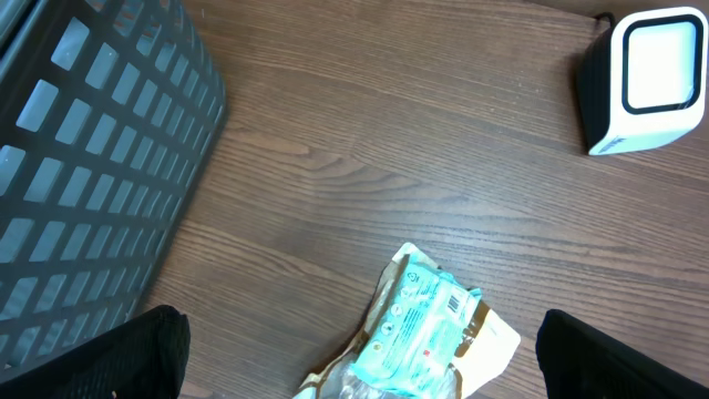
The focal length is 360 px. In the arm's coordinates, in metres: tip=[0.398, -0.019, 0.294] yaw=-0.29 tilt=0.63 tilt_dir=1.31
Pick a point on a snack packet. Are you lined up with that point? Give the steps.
Snack packet: pixel (432, 345)
Going straight down, the gripper lands at: (358, 280)
Gap right in the picture ≈ 0.069 m
Gap up in the picture ≈ -0.056 m
Picture right, in the arm's axes = (cos(yaw), sin(yaw)) = (cos(-0.29), sin(-0.29)) = (0.958, -0.286)
Picture up, in the arm's axes = (-sin(yaw), cos(yaw)) = (0.286, 0.958)
Move = gap right · picture right + gap up · picture up = 0.069 · (0.958, -0.286) + (-0.056) · (0.286, 0.958) = (0.050, -0.073) m
Goal = tip + move = (0.398, -0.019) + (0.050, -0.073) = (0.448, -0.092) m
Distance to move = √(0.050² + (-0.073)²) = 0.088 m
Lined up (within 0.02 m)? 0.088 ≥ 0.02, so no
